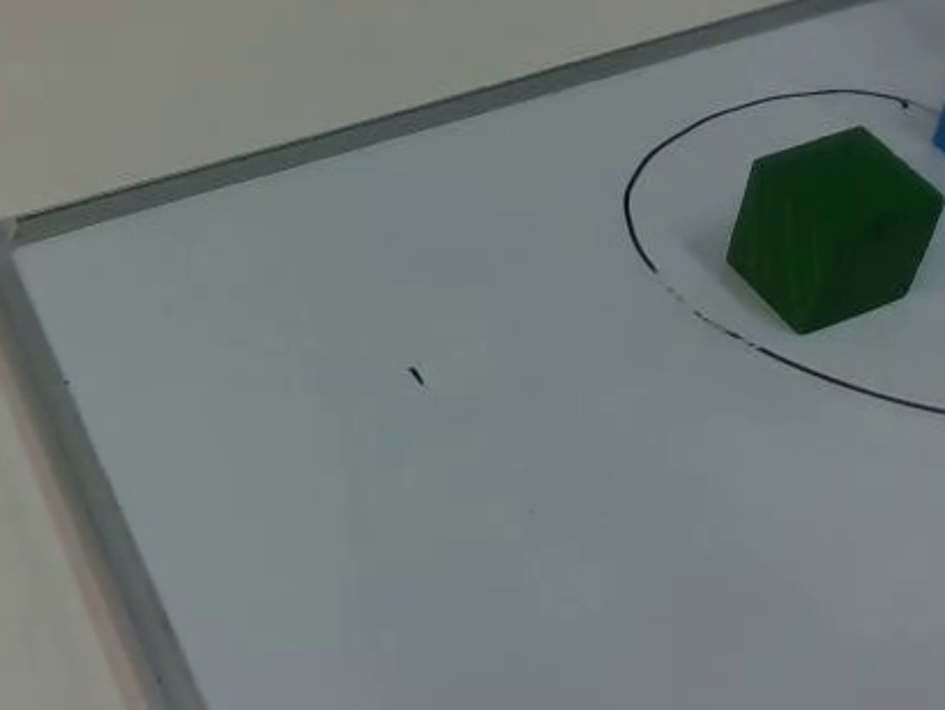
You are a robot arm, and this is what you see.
### Is the green cube @ (837, 217)'s width bigger than 2 inches?
yes

